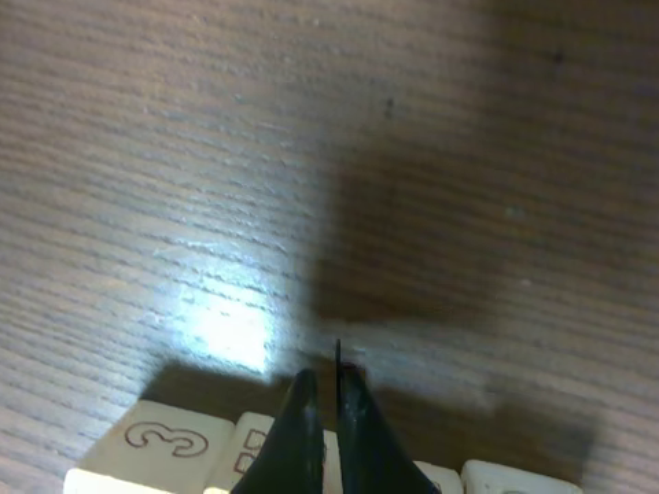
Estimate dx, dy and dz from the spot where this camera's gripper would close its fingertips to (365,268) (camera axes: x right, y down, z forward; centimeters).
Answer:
(1.2, -2.9, 1.7)

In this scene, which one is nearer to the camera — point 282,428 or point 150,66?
point 282,428

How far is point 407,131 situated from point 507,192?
28 mm

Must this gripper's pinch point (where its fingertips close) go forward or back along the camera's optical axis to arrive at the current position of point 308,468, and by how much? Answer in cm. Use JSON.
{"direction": "back", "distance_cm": 3.4}

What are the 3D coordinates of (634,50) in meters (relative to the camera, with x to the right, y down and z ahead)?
(0.067, -0.043, 0.099)

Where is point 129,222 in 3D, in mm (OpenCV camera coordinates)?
(-52, -6, 114)

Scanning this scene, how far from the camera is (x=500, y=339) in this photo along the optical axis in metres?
0.11

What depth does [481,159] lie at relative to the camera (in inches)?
4.15

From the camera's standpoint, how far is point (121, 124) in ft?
0.36

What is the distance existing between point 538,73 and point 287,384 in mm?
97

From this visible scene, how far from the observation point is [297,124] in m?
0.11

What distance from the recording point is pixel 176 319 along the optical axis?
0.12 meters

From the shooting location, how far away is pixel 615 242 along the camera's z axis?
0.11 m

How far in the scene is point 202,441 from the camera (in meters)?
0.11

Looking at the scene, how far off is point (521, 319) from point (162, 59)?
0.11m

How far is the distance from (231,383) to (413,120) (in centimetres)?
8.2

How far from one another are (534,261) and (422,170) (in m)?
0.04

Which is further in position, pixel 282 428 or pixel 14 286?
pixel 14 286

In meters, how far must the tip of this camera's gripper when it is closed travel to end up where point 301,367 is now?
0.02

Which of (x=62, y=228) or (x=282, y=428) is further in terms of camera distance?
(x=62, y=228)

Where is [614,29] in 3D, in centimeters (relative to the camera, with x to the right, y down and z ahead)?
(6.3, -4.8, 9.9)

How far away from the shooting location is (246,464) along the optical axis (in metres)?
0.10

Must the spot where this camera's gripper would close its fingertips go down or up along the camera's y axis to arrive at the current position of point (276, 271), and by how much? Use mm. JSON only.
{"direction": "up", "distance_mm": 28}

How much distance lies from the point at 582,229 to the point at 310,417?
0.256 feet

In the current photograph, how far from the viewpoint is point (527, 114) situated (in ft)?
0.34
